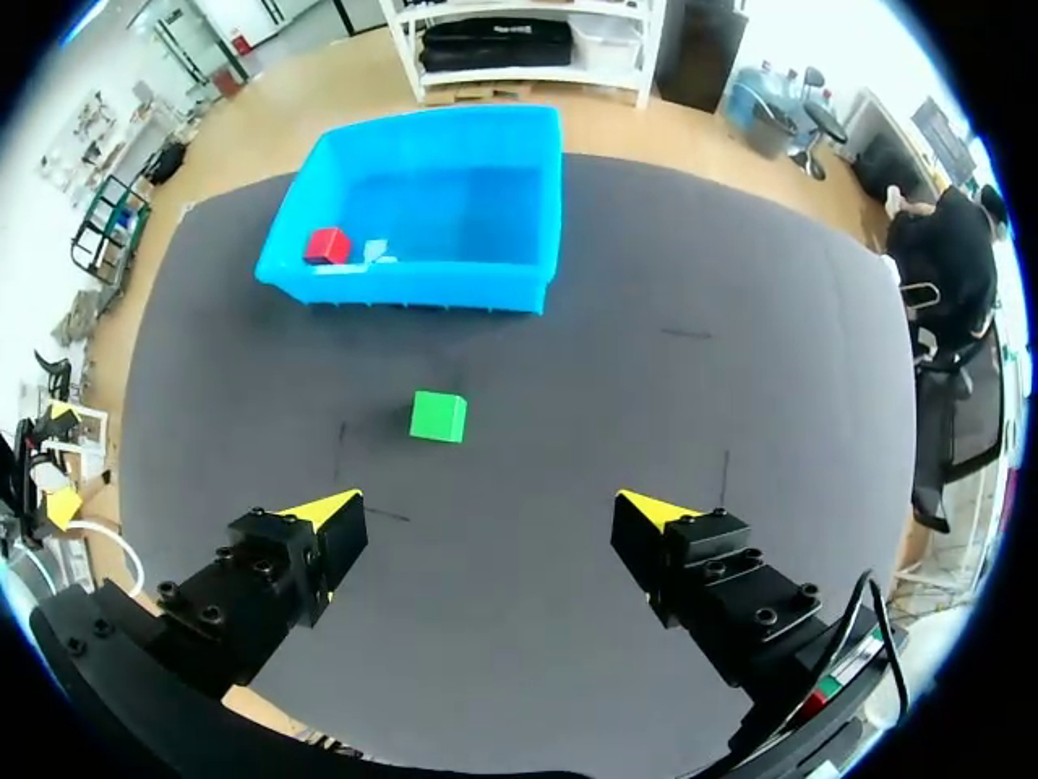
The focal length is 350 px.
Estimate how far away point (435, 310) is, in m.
0.262
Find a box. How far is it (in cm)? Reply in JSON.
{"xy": [414, 291], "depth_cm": 23.1}
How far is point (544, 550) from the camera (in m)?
0.219
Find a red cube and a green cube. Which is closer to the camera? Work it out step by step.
Red cube: pixel (326, 244), depth: about 25.2 cm
Green cube: pixel (440, 416), depth: about 21.7 cm
Compare the depths: 21.7 < 25.2
Closer to the camera: green cube
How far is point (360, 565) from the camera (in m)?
0.230
